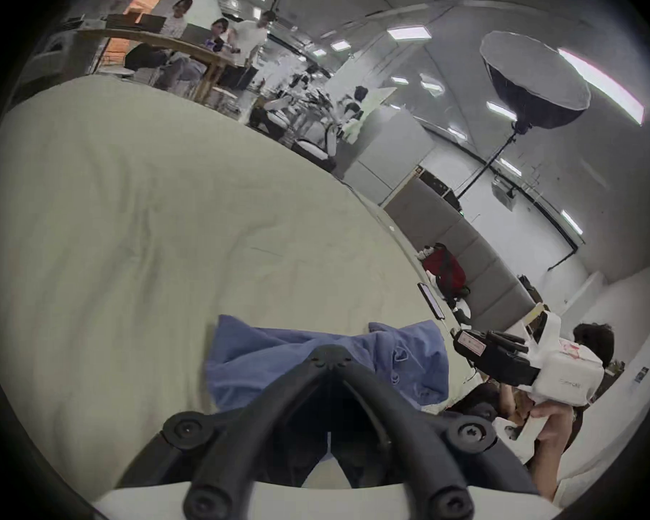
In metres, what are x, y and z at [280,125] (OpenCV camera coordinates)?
(-0.761, -2.245, 2.910)

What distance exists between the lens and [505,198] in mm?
4840

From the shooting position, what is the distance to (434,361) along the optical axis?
253mm

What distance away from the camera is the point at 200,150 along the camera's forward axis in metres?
0.366

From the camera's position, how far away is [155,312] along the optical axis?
0.450 feet

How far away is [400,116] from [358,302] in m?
3.363

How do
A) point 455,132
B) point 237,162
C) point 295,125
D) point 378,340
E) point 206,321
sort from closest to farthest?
point 206,321, point 378,340, point 237,162, point 295,125, point 455,132

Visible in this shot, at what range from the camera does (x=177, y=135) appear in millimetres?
343

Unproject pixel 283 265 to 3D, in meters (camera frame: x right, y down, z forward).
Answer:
(-0.061, 0.008, 0.303)

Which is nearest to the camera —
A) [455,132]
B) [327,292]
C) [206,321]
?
[206,321]

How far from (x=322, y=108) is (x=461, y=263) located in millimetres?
2805

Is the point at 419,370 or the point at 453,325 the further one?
the point at 453,325

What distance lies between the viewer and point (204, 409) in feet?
0.375

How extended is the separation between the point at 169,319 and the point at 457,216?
1276mm

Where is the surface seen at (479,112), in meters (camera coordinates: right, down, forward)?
(5.244, -5.060, 4.433)

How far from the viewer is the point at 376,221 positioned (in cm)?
95.8

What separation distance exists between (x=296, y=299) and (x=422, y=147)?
12.286 ft

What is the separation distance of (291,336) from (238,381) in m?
0.081

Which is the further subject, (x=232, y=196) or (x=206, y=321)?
(x=232, y=196)

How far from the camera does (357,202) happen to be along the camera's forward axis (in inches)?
39.40

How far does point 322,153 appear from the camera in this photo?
109.13 inches

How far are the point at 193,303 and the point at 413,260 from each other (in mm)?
896

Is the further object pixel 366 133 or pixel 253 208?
pixel 366 133
